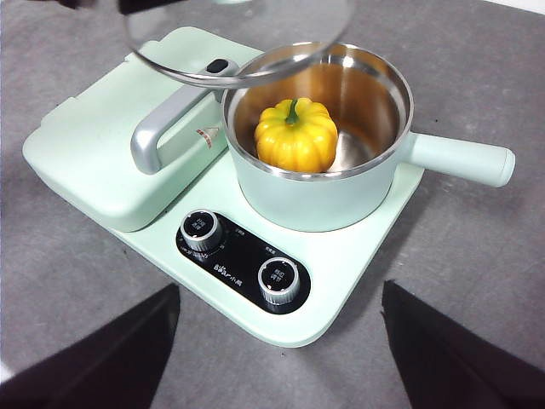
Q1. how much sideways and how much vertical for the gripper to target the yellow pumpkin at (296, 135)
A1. Right: 1.6 cm / up: 0.4 cm.

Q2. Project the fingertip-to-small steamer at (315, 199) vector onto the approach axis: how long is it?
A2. 18.0 cm.

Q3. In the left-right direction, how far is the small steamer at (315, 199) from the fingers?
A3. Right: 2.8 cm.

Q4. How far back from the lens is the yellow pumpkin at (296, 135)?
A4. 34.7 cm.

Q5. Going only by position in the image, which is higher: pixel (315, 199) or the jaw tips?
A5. Pixel (315, 199).

